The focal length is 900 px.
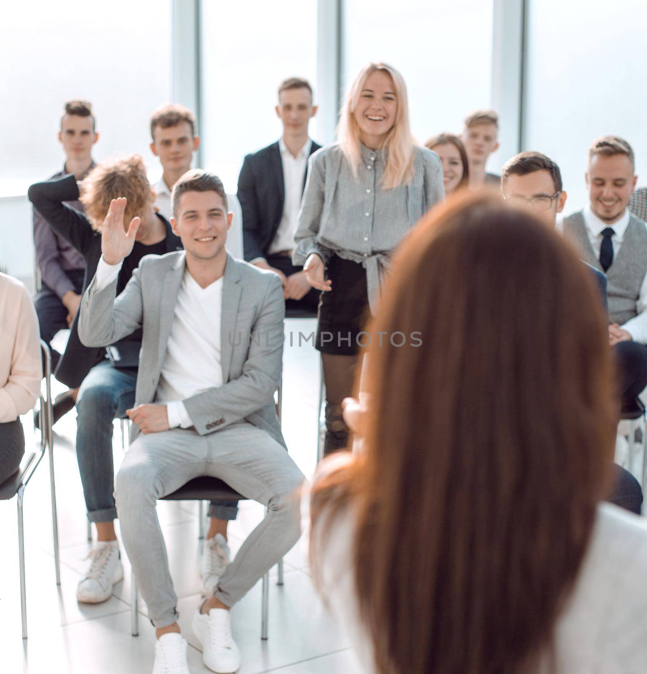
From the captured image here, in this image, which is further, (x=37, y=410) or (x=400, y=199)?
(x=37, y=410)

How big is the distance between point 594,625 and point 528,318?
0.27m

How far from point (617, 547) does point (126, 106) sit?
793 cm

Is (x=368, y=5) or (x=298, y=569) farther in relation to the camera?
(x=368, y=5)

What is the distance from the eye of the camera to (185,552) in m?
3.15

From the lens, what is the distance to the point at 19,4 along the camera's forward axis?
7301 mm

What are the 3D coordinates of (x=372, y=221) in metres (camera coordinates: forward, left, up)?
(3.14, -0.17, 0.40)

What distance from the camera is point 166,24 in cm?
818

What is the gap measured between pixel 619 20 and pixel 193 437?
401cm

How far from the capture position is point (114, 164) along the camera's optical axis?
316 centimetres

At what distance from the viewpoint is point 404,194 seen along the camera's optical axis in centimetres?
314

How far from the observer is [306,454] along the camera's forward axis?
13.6 feet

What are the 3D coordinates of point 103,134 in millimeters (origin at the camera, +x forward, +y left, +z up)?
(7984, 1952, 1800)

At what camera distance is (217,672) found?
2398 millimetres

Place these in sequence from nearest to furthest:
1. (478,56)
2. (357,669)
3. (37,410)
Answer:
1. (357,669)
2. (37,410)
3. (478,56)

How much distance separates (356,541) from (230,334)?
196 cm

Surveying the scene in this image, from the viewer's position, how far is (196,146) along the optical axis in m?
4.11

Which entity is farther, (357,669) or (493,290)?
(357,669)

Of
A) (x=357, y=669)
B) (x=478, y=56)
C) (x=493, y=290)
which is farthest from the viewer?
(x=478, y=56)

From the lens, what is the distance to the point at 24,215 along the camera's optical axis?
7.35 meters

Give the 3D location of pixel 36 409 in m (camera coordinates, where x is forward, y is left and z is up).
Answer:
(4.22, 1.35, -0.34)

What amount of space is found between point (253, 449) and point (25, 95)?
5804mm

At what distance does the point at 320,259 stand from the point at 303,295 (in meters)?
0.60
